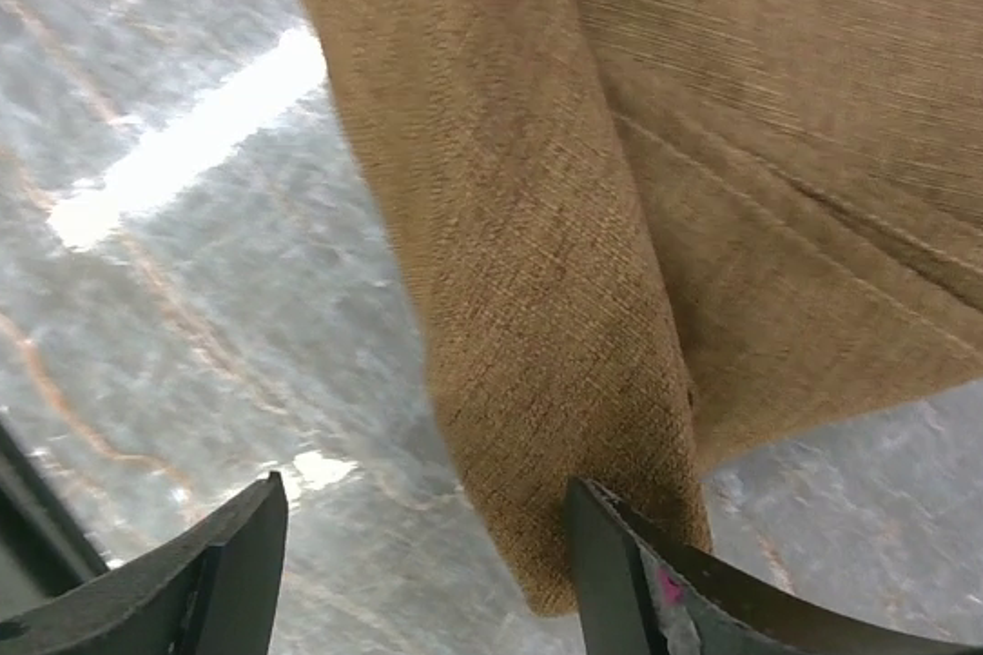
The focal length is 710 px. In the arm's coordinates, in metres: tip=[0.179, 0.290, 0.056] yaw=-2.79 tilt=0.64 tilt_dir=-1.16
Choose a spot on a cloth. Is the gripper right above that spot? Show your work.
Cloth: pixel (697, 200)
Where the gripper would land: (432, 438)
Error right in the picture ≈ 0.062 m
Error up in the picture ≈ 0.061 m
Picture right, in the arm's axes = (cos(yaw), sin(yaw)) = (cos(-2.79), sin(-2.79)) = (-0.939, -0.344)
Picture up, in the arm's axes = (-sin(yaw), cos(yaw)) = (0.344, -0.939)
Move = error right · picture right + error up · picture up = 0.062 · (-0.939, -0.344) + 0.061 · (0.344, -0.939) = (-0.037, -0.079) m
New position = tip + move = (0.179, 0.290) + (-0.037, -0.079) = (0.142, 0.211) m
Length of the move = √((-0.037)² + (-0.079)²) = 0.087 m
Lined up (within 0.02 m)? 0.087 ≥ 0.02, so no
